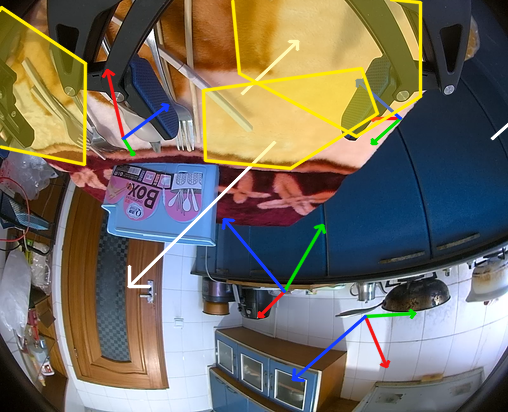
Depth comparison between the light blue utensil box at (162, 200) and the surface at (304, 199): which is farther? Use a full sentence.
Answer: Of the light blue utensil box at (162, 200) and the surface at (304, 199), the one with the larger depth is the surface at (304, 199).
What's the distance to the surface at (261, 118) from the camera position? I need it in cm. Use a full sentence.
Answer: In camera coordinates, the surface at (261, 118) has a depth of 18.3 cm.
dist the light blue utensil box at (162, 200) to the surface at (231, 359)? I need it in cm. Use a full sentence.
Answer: The segment joining the light blue utensil box at (162, 200) and the surface at (231, 359) has a length of 160.5 cm.
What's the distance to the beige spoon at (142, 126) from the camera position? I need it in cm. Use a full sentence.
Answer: From the lens, the beige spoon at (142, 126) is about 16.9 cm away.
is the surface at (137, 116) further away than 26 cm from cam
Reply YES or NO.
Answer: NO
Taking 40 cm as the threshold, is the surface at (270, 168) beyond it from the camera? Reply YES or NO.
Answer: NO
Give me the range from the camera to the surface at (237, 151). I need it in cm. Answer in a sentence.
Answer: The distance between the camera and the surface at (237, 151) comes out to 23.5 cm.
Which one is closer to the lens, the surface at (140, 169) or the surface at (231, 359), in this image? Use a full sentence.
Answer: In this photo, of the surface at (140, 169) and the surface at (231, 359), the one closer to the camera is the surface at (140, 169).
